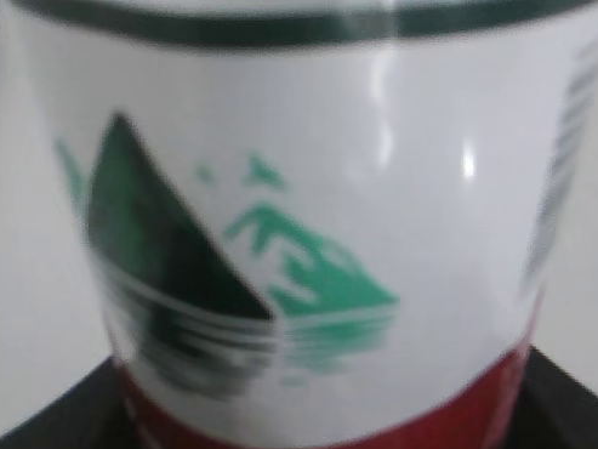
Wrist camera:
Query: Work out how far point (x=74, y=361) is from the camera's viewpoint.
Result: 0.383 m.
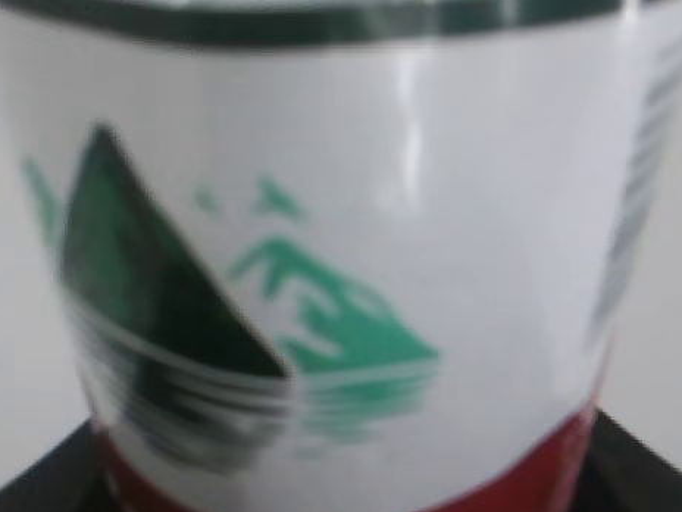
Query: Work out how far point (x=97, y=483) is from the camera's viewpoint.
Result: 0.084 m.
